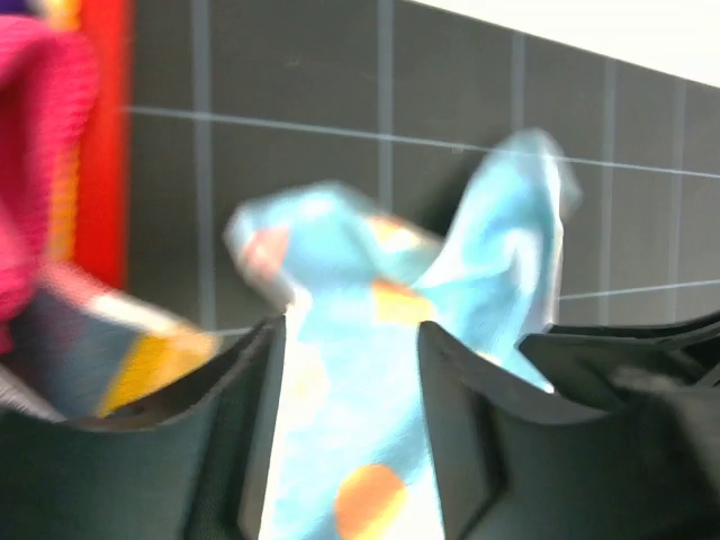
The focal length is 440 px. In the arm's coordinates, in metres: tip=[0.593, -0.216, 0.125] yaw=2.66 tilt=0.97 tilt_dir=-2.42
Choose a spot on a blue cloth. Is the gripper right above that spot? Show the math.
Blue cloth: pixel (356, 275)
Going straight down, the gripper lands at: (266, 306)
Error right in the picture ≈ 0.051 m
Error up in the picture ≈ 0.017 m
Picture right, in the arm's axes = (cos(yaw), sin(yaw)) = (cos(2.66), sin(2.66)) = (-0.886, 0.463)
Picture up, in the arm's axes = (-sin(yaw), cos(yaw)) = (-0.463, -0.886)
Move = error right × picture right + error up × picture up = 0.051 × (-0.886, 0.463) + 0.017 × (-0.463, -0.886) = (-0.053, 0.009) m
New position = tip + move = (0.593, -0.216) + (-0.053, 0.009) = (0.540, -0.207) m
Distance to move = √((-0.053)² + 0.009²) = 0.054 m
Lined up (within 0.02 m)? 0.054 ≥ 0.02, so no
